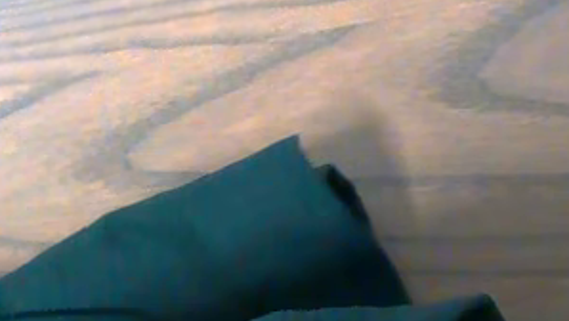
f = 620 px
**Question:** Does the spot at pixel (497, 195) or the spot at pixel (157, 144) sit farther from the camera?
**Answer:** the spot at pixel (157, 144)

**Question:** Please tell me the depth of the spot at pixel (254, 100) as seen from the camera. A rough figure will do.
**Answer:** 23 centimeters

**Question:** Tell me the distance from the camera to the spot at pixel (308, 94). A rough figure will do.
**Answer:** 22 centimeters

